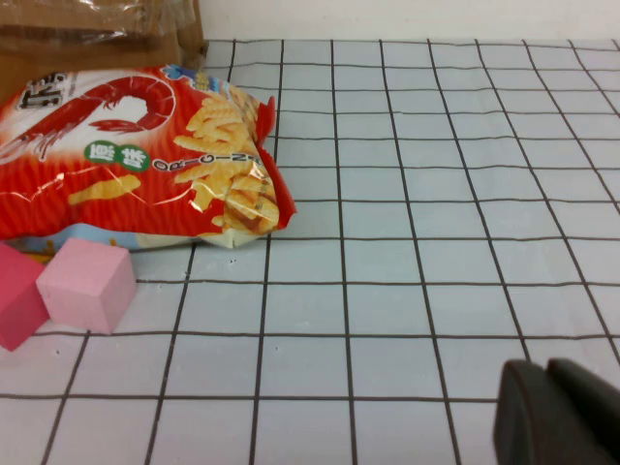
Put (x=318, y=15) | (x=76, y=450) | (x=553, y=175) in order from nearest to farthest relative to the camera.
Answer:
(x=76, y=450), (x=553, y=175), (x=318, y=15)

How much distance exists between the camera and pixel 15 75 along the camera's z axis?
400 mm

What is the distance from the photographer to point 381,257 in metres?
0.39

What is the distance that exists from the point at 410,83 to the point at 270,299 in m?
0.29

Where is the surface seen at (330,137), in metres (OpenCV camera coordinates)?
(0.019, -0.089, 0.485)

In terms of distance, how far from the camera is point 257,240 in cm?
39.4

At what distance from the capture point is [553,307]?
0.36 meters

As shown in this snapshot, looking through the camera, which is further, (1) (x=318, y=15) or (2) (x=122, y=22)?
(1) (x=318, y=15)

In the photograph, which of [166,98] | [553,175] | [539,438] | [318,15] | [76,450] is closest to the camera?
[539,438]

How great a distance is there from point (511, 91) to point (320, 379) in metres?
0.36

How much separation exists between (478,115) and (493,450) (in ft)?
1.02

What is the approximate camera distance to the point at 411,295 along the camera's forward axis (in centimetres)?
36.4

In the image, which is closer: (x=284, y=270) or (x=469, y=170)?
(x=284, y=270)

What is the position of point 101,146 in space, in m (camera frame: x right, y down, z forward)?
(-0.116, -0.055, 0.333)

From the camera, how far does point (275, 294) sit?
1.185ft

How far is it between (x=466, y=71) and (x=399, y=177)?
187 mm

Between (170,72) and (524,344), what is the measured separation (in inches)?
11.01

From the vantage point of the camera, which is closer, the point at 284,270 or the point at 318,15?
the point at 284,270

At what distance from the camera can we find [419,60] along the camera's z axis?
581 mm

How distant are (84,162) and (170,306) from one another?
0.10 metres

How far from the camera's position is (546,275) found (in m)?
0.38

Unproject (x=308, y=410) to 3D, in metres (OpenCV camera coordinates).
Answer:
(0.000, 0.086, 0.306)

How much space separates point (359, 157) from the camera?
18.32 inches
